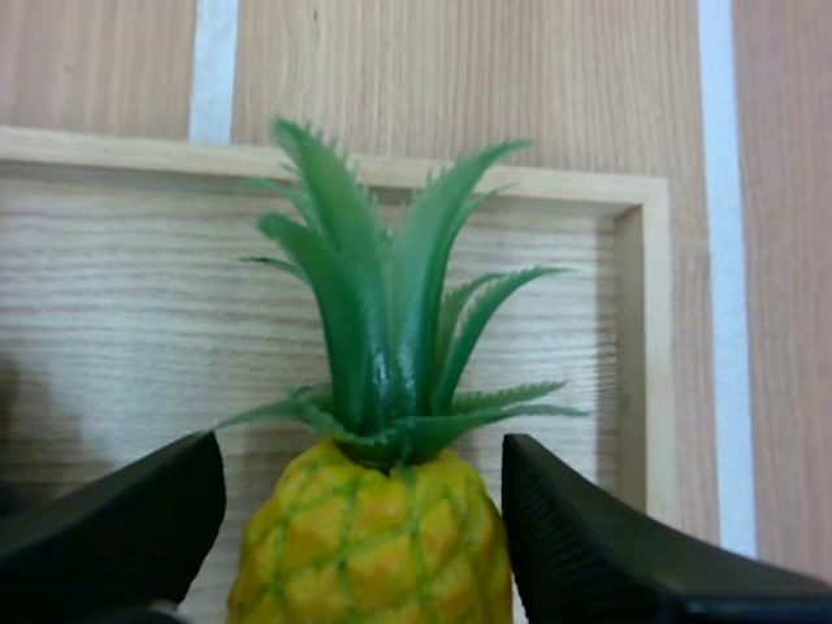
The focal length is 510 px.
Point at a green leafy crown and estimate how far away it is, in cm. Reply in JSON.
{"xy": [399, 337], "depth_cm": 9.2}
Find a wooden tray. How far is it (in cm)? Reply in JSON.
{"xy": [139, 337], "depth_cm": 13.5}
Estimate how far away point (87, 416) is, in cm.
13.2
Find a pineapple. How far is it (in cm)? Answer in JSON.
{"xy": [380, 527], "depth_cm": 8.6}
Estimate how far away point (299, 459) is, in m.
0.097
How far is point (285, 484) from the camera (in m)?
0.093
